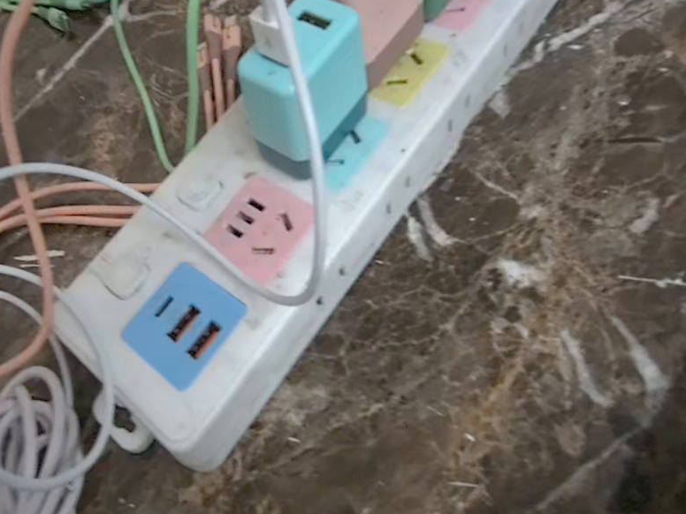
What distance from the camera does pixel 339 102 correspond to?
0.206 metres

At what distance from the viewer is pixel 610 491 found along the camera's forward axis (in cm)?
19.1

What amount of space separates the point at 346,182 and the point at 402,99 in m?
0.040

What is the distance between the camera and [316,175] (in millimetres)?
186

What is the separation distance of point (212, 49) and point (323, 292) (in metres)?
0.149

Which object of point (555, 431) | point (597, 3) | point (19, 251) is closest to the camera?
point (555, 431)

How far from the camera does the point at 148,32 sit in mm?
323

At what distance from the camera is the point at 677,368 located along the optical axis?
205 millimetres

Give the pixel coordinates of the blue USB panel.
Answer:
(184, 327)

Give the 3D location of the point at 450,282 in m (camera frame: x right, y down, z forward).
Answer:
(0.036, 0.008, 0.227)

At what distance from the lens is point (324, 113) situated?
200mm

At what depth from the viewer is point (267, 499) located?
19.6 cm

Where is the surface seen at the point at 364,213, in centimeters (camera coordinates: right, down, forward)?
(0.5, -1.5, 21.1)

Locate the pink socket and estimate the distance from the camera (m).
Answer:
(261,223), 0.211 m

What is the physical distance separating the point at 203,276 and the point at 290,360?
0.133 feet

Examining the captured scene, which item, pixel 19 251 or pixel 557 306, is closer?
pixel 557 306

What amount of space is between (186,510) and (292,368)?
0.056m

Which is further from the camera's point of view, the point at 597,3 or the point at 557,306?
the point at 597,3

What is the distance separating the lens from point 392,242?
23.7 cm
